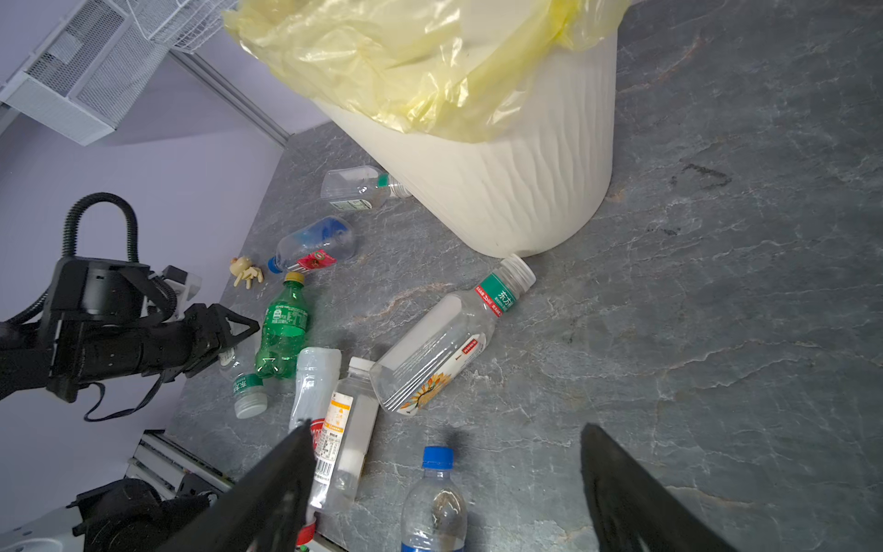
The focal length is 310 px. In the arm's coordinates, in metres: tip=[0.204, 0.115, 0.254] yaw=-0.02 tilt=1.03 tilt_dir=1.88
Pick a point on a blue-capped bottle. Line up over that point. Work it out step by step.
Blue-capped bottle: pixel (433, 510)
Where the gripper would land: (569, 438)
Gap right in the picture ≈ -0.120 m
Gap up in the picture ≈ -0.053 m
Picture right, in the arm's axes = (cos(yaw), sin(yaw)) = (cos(-0.02), sin(-0.02)) = (1.000, -0.020)
Picture up, in the arm's axes = (-sin(yaw), cos(yaw)) = (0.020, 1.000)
Move = gap right × picture right + gap up × picture up = -0.120 × (1.000, -0.020) + (-0.053) × (0.020, 1.000) = (-0.121, -0.051) m
New position = tip + move = (0.204, 0.115) + (-0.121, -0.051) = (0.083, 0.064) m
Distance to move = √((-0.121)² + (-0.051)²) = 0.131 m
Lined up before moving (within 0.02 m)? 0.131 ≥ 0.02, so no
